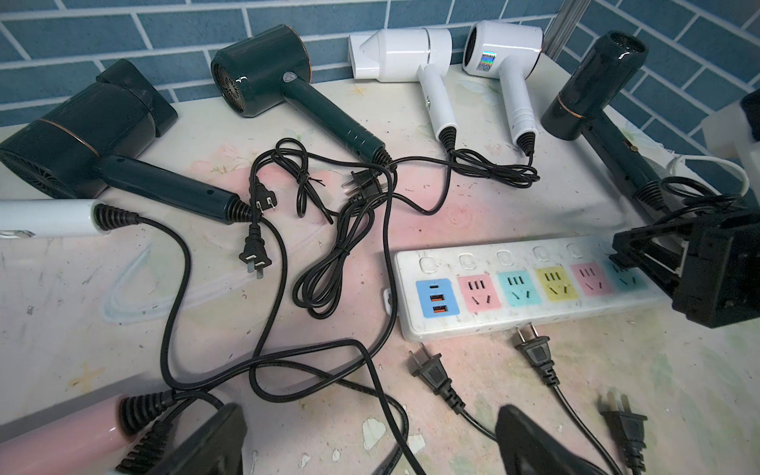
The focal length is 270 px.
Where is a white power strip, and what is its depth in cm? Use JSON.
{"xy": [487, 287], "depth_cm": 24.6}
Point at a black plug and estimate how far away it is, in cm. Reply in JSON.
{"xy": [534, 348], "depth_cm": 24.1}
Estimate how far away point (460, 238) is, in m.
0.309
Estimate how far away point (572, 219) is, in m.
0.343
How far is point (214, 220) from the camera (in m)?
0.283
